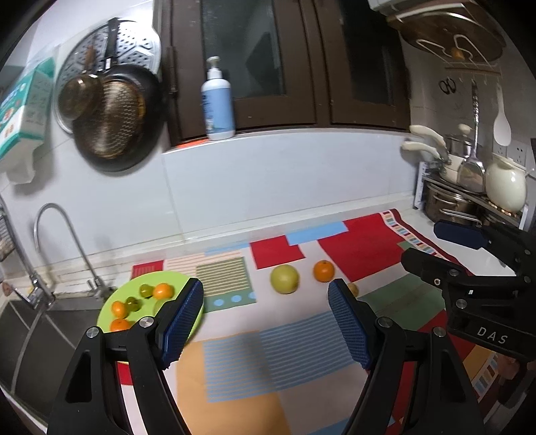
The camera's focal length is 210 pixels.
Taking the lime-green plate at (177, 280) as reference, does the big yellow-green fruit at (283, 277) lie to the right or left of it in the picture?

Right

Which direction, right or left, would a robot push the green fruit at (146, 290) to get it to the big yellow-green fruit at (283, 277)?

Right

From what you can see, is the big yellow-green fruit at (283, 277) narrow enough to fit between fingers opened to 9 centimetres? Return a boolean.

True

